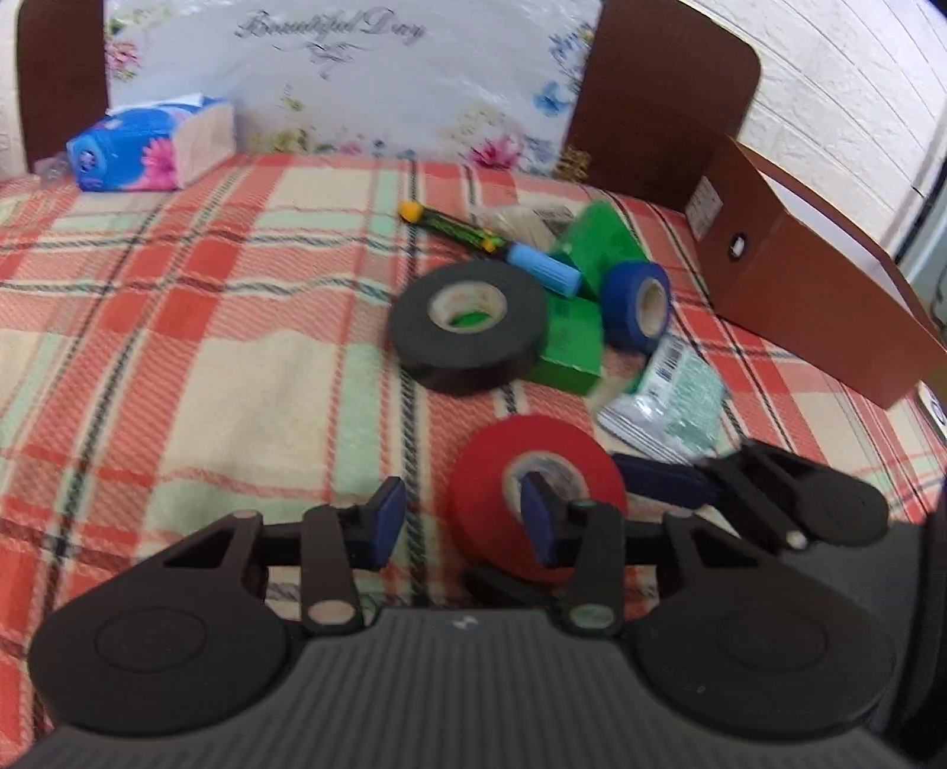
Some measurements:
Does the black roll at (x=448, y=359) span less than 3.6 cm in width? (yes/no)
no
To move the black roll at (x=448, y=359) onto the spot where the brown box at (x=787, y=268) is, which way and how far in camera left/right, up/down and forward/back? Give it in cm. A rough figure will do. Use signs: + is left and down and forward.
-25, -8, 6
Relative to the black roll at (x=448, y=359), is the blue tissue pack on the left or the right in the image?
left
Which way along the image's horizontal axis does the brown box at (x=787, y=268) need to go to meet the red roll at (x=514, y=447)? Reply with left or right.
left
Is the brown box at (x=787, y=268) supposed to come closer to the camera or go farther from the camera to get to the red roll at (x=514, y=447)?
closer
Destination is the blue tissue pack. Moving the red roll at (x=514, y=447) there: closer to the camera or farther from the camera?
farther
